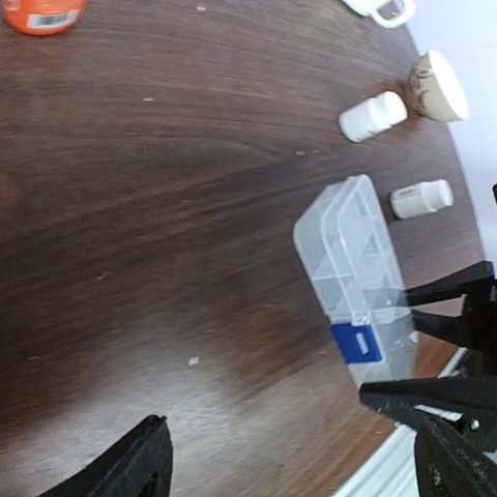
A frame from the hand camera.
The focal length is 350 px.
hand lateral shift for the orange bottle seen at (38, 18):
Left by 14.4 centimetres
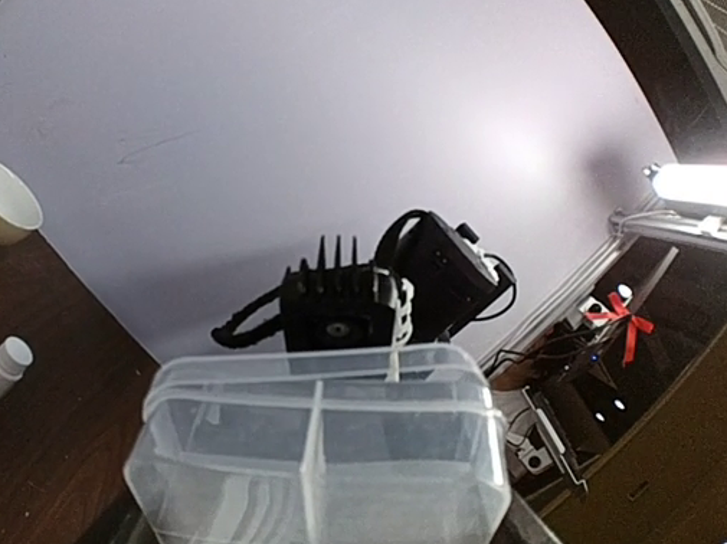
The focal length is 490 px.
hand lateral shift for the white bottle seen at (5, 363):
Left by 24.8 centimetres
